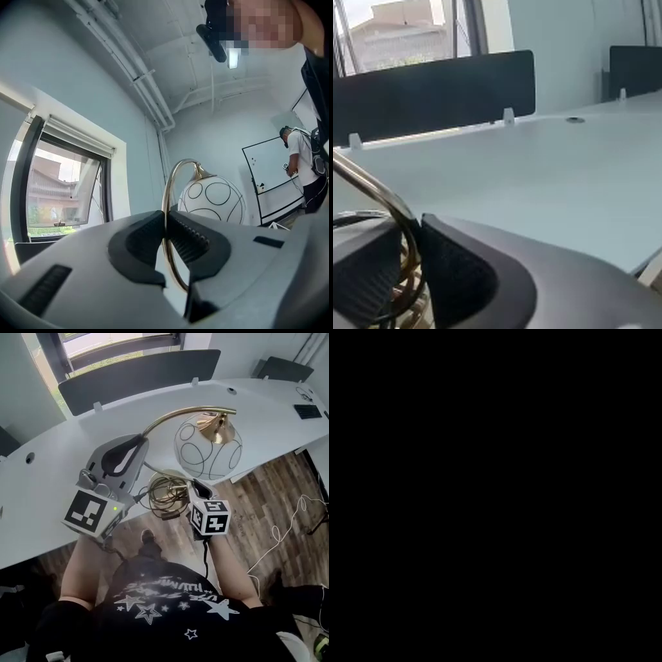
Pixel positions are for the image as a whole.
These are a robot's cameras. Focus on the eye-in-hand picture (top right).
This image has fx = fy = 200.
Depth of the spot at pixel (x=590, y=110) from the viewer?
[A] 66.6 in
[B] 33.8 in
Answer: B
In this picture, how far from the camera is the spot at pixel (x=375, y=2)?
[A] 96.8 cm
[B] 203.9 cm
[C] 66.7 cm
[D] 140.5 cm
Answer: C
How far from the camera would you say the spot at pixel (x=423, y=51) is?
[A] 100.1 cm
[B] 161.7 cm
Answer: A
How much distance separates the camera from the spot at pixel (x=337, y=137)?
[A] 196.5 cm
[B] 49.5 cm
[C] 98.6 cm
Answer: B
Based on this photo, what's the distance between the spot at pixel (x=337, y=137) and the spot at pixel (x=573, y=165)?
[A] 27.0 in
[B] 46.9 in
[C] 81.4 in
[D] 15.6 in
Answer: A
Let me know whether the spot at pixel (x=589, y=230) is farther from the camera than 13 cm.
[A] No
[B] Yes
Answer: B
